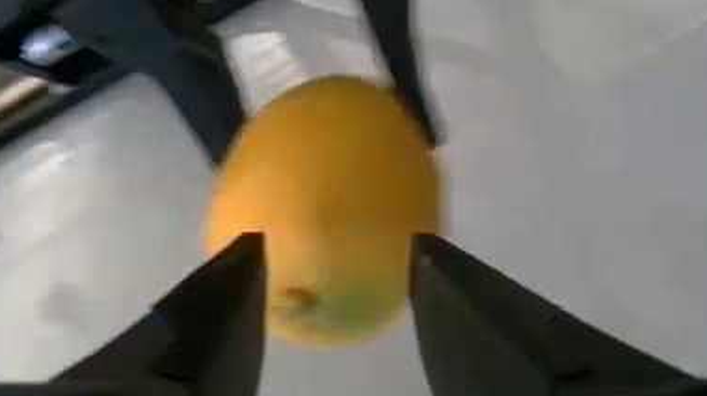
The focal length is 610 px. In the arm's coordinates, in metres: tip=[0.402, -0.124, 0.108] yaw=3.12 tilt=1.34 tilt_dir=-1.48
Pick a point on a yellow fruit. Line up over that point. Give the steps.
Yellow fruit: pixel (330, 179)
Where the gripper would land: below the picture
Offset right in the picture ≈ 0.000 m
Offset up in the picture ≈ 0.021 m
Picture right, in the arm's axes = (cos(yaw), sin(yaw)) = (cos(3.12), sin(3.12)) = (-1.000, 0.022)
Picture up, in the arm's axes = (-sin(yaw), cos(yaw)) = (-0.022, -1.000)
Move = offset right × picture right + offset up × picture up = 0.000 × (-1.000, 0.022) + 0.021 × (-0.022, -1.000) = (0.000, -0.021) m
Goal = tip + move = (0.402, -0.124) + (0.000, -0.021) = (0.402, -0.145) m
Distance to move = √(0.000² + (-0.021)²) = 0.021 m
Already lined up (within 0.02 m)? 0.021 ≥ 0.02, so no
